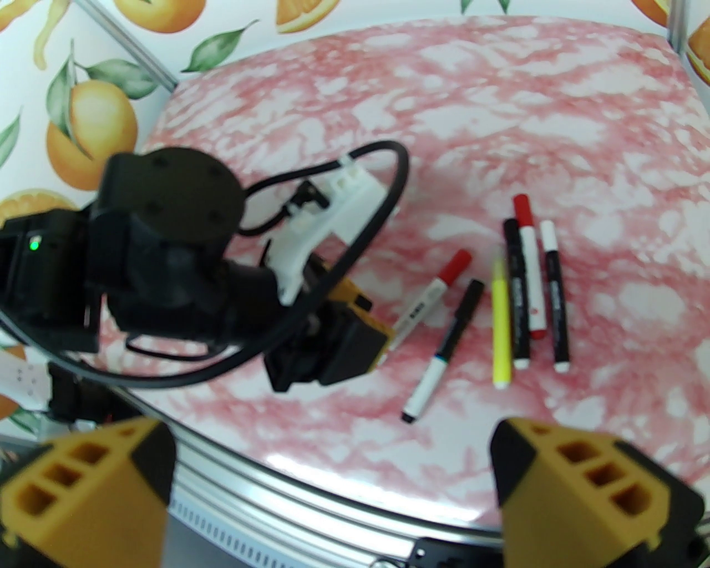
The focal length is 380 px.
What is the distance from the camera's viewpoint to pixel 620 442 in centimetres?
5.8

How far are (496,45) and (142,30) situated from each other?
2.598 ft

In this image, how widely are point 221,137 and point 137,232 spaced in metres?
0.530

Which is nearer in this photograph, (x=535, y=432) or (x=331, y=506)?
(x=535, y=432)

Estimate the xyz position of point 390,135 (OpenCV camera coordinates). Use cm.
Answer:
(7.3, -16.6, 44.4)

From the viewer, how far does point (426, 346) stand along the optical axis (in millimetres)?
334

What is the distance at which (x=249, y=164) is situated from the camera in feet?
1.768

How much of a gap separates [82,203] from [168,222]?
0.778 m

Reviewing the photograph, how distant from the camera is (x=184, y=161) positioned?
156mm

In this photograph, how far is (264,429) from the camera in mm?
370

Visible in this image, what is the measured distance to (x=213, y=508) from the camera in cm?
35.4

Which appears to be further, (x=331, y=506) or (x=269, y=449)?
(x=269, y=449)

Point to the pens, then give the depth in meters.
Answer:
[502, 326], 0.298 meters

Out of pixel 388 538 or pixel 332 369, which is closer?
pixel 332 369

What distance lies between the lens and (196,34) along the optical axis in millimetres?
682

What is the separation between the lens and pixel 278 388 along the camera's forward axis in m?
0.234

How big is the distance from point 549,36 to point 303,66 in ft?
1.413

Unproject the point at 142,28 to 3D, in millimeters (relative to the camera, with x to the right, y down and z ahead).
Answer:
(-469, -588, 658)
